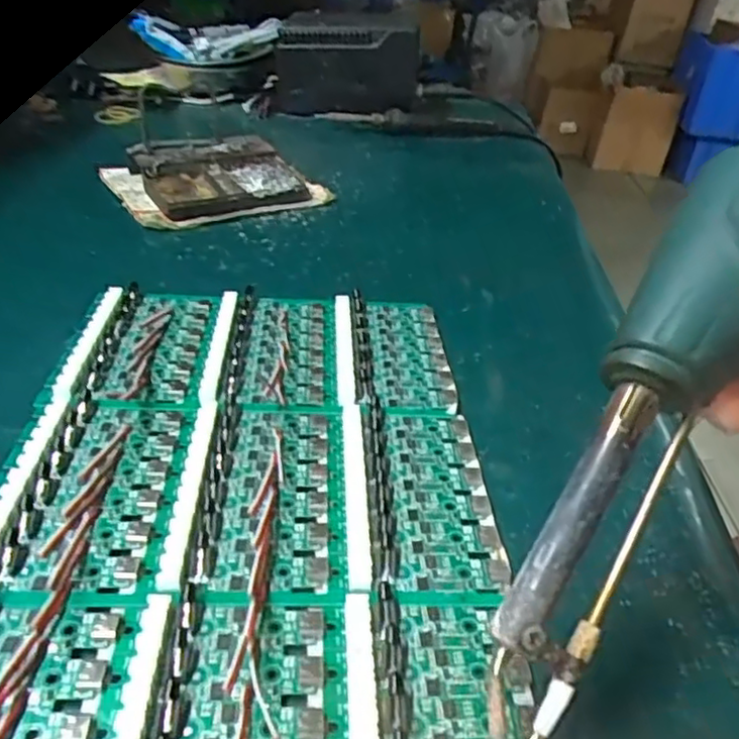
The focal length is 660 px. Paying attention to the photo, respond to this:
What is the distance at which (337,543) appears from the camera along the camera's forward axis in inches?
9.48

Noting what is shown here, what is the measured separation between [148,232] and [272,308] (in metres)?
0.139

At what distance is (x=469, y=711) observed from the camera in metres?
0.195

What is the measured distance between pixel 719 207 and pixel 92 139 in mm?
559

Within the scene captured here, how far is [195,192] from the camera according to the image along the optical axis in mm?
505

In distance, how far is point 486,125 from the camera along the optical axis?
0.695 meters

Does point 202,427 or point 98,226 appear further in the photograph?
point 98,226

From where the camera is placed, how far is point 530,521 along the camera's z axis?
263 mm

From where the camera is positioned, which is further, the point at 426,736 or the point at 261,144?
the point at 261,144

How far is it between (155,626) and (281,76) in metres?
0.660

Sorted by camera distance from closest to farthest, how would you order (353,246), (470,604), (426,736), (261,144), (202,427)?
(426,736), (470,604), (202,427), (353,246), (261,144)

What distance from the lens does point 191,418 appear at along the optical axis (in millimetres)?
291

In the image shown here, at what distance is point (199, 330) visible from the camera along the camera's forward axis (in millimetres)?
351

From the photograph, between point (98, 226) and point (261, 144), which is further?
point (261, 144)

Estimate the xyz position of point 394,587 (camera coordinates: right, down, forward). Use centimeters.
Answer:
(0.8, 7.5, 22.8)

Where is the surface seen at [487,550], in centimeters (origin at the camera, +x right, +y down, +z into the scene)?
(4.3, 6.7, 24.5)

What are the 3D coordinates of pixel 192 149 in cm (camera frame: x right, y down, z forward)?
(-14.0, -17.3, 52.3)

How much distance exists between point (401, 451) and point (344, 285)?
157mm

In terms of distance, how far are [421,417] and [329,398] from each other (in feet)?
0.145

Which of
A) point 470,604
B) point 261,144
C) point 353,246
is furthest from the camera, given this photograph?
point 261,144

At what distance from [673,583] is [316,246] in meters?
0.301

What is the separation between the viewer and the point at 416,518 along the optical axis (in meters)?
0.256

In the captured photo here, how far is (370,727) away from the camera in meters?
0.184
